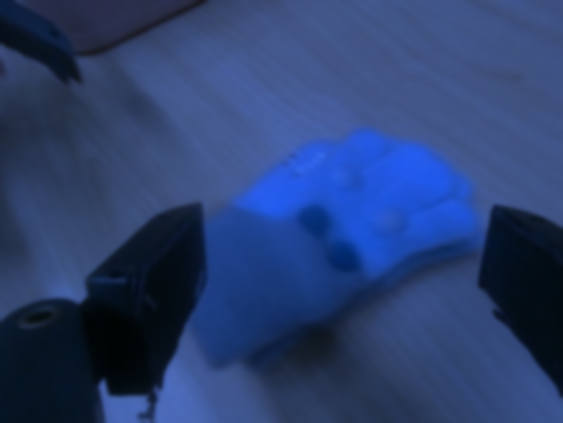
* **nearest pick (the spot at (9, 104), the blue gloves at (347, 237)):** The blue gloves at (347, 237)
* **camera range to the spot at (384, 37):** 24.9 cm
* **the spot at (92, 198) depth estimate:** 20.8 cm
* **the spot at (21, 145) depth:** 23.5 cm
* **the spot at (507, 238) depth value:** 8.3 cm
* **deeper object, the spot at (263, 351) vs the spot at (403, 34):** The spot at (403, 34)
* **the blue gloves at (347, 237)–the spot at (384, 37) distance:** 16.0 cm
